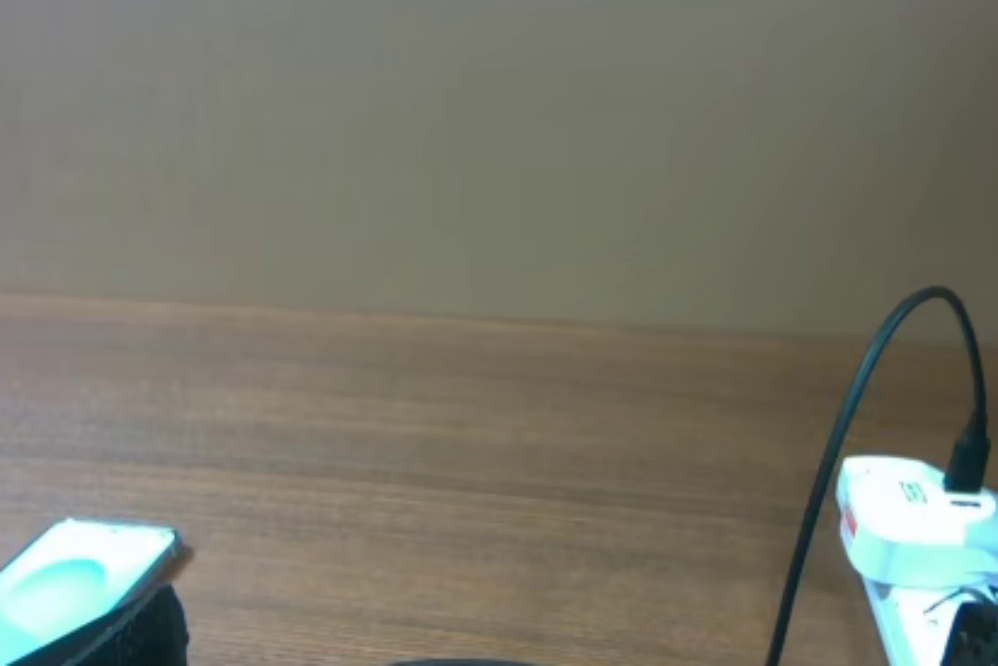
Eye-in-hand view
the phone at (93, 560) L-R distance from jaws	Left by 222 mm
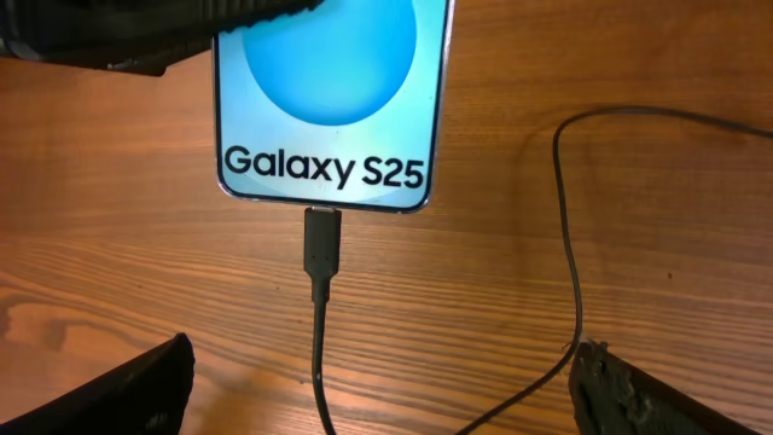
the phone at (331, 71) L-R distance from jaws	Left by 16 mm
